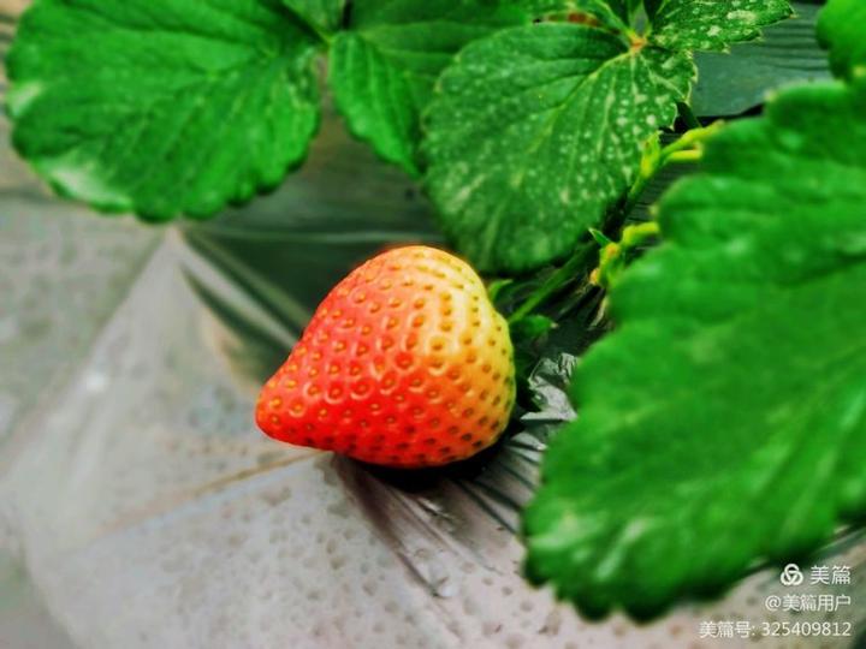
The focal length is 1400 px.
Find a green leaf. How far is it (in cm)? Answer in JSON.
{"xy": [543, 136], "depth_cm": 22.5}
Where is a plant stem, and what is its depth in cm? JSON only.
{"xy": [628, 203], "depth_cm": 24.2}
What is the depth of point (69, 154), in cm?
21.4
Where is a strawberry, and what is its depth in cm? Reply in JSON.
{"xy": [398, 365], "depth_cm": 23.6}
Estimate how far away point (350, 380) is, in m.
0.240
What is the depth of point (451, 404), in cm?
23.8
